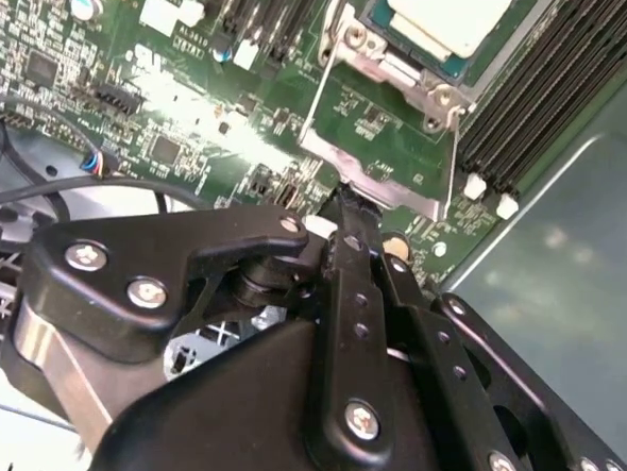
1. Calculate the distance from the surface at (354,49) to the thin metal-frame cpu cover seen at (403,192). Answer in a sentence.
Measured point to point, the surface at (354,49) and the thin metal-frame cpu cover seen at (403,192) are 6.9 cm apart.
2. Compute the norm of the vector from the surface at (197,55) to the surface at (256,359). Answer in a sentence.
The segment joining the surface at (197,55) and the surface at (256,359) has a length of 14.9 cm.
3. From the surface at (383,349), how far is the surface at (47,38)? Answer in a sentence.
A string stretched from the surface at (383,349) to the surface at (47,38) would measure 18.5 cm.
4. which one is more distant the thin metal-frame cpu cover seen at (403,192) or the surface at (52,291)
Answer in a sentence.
Between the surface at (52,291) and the thin metal-frame cpu cover seen at (403,192), the one that lies farther from the camera is the thin metal-frame cpu cover seen at (403,192).
